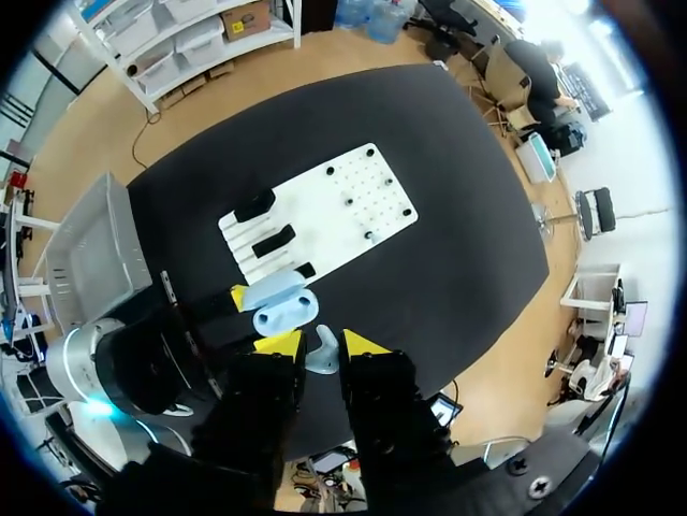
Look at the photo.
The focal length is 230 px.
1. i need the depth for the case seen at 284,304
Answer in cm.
15.8 centimetres
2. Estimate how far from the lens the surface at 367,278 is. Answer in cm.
35.8 centimetres
